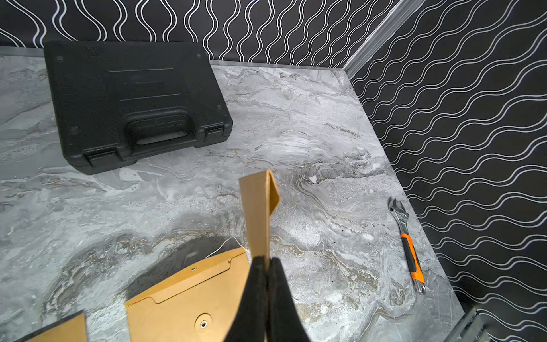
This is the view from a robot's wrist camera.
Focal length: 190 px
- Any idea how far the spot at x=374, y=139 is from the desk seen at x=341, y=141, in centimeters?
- Approximately 14.2 centimeters
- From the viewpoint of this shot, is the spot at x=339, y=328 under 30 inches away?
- Yes
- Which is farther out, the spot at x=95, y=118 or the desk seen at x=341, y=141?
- The desk seen at x=341, y=141
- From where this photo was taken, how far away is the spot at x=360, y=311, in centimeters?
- Approximately 36.8 centimeters
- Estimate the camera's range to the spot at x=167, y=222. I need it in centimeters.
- Approximately 30.1 centimeters
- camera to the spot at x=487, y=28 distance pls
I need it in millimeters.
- Approximately 409 millimeters
